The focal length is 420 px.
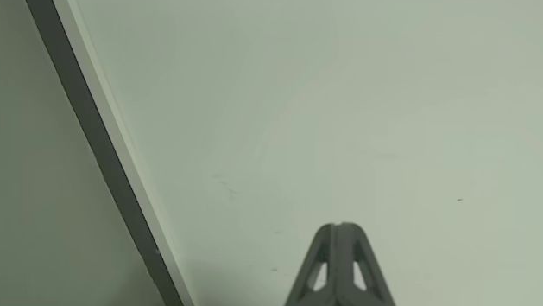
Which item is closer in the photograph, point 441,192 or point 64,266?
point 441,192

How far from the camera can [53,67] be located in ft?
2.273

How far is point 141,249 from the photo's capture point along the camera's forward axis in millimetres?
772

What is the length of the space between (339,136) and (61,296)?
482 mm

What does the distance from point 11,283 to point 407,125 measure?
57.2 cm

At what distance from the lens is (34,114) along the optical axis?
0.642 metres

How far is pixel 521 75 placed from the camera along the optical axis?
47.9 cm

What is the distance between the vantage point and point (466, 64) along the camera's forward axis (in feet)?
1.648

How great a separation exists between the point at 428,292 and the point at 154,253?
1.603 feet

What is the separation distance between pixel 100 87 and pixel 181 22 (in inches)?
6.31

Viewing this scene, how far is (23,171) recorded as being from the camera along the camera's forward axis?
0.610 m

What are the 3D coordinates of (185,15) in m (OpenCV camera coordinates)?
(-0.108, -0.176, 0.598)

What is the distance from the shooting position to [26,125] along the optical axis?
0.627m

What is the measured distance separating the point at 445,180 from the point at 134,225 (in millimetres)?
525

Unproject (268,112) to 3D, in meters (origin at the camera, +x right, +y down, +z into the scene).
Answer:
(0.000, -0.057, 0.631)

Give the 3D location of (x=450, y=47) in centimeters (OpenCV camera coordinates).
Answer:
(21.7, -12.8, 50.3)

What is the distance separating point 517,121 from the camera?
49.8cm

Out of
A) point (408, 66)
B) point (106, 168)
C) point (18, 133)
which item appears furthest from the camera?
point (106, 168)

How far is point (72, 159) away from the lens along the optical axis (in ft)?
2.237

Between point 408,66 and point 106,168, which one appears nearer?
point 408,66

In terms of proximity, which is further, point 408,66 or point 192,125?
point 192,125

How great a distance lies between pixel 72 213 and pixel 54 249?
5.9 cm

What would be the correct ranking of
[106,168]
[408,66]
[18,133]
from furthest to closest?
[106,168], [18,133], [408,66]
